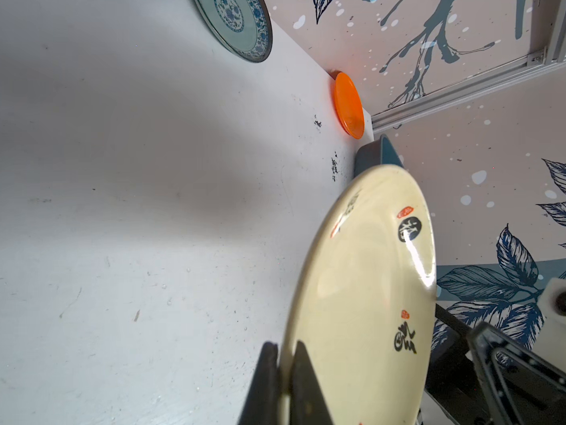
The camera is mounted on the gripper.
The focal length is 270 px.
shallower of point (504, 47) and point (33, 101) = point (33, 101)
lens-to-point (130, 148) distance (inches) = 9.3
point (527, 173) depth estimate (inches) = 24.5
